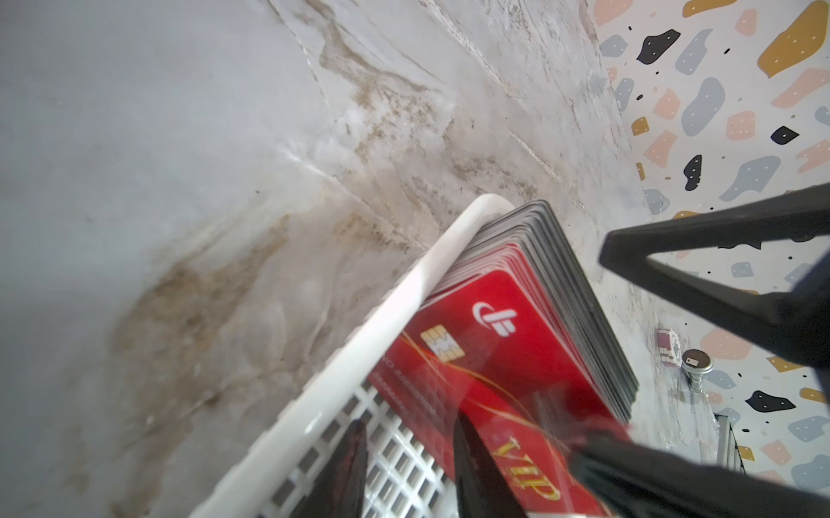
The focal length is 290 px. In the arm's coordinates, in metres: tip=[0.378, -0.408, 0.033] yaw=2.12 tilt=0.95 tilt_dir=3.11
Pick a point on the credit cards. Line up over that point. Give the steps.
Credit cards: pixel (502, 340)
Where the gripper would land: (391, 428)
Gap right in the picture ≈ 0.007 m
Gap up in the picture ≈ 0.027 m
Picture right, in the arm's axes = (cos(yaw), sin(yaw)) = (cos(2.12), sin(2.12)) = (-0.522, 0.853)
Picture up, in the arm's axes = (-sin(yaw), cos(yaw)) = (-0.853, -0.522)
Move = gap right × picture right + gap up × picture up = 0.007 × (-0.522, 0.853) + 0.027 × (-0.853, -0.522) = (-0.027, -0.008) m
New position = tip + move = (0.378, -0.408) + (-0.027, -0.008) = (0.351, -0.416) m
Distance to move = √((-0.027)² + (-0.008)²) = 0.028 m
Lined up to begin with (within 0.02 m)? 0.028 ≥ 0.02, so no
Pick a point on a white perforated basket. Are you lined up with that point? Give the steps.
White perforated basket: pixel (382, 314)
Where the gripper would land: (391, 428)
Gap right in the picture ≈ -0.027 m
Gap up in the picture ≈ 0.032 m
Picture right, in the arm's axes = (cos(yaw), sin(yaw)) = (cos(2.12), sin(2.12)) = (-0.522, 0.853)
Picture up, in the arm's axes = (-sin(yaw), cos(yaw)) = (-0.853, -0.522)
Move = gap right × picture right + gap up × picture up = -0.027 × (-0.522, 0.853) + 0.032 × (-0.853, -0.522) = (-0.013, -0.040) m
New position = tip + move = (0.378, -0.408) + (-0.013, -0.040) = (0.365, -0.448) m
Distance to move = √((-0.013)² + (-0.040)²) = 0.042 m
Lined up (within 0.02 m)? 0.042 ≥ 0.02, so no
